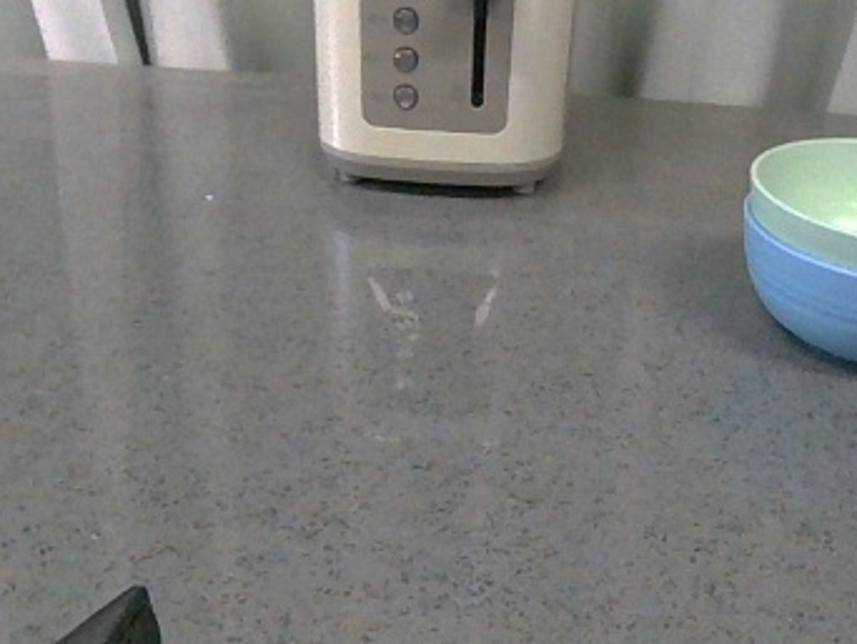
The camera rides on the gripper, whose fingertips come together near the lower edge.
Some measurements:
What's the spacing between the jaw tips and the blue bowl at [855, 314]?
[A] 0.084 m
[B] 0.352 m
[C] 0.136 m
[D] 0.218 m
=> [B]
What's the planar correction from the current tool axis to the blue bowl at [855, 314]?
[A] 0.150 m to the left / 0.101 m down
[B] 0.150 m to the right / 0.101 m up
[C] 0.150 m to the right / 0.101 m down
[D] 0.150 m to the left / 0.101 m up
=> [C]
